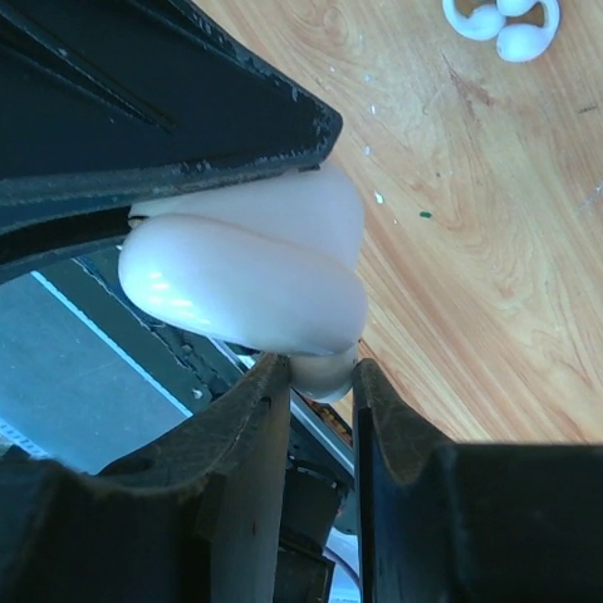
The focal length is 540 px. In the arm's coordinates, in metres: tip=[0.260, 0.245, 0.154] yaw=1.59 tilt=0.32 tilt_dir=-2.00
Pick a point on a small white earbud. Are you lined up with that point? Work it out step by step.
Small white earbud: at (523, 40)
Going straight down, the gripper lands at: (419, 140)
Error right in the image ≈ 0.037 m
Error up in the image ≈ 0.051 m
Image right, in the arm's axes = (cos(yaw), sin(yaw)) = (cos(1.59), sin(1.59)) = (-0.019, 1.000)
Image up, in the arm's axes = (-sin(yaw), cos(yaw)) = (-1.000, -0.019)
Move = error right × image right + error up × image up = 0.037 × (-0.019, 1.000) + 0.051 × (-1.000, -0.019) = (-0.052, 0.036) m
Goal = tip + move = (0.260, 0.245) + (-0.052, 0.036) = (0.208, 0.281) m
Length of the move = √((-0.052)² + 0.036²) = 0.063 m
Lined up (within 0.02 m)? 0.063 ≥ 0.02, so no
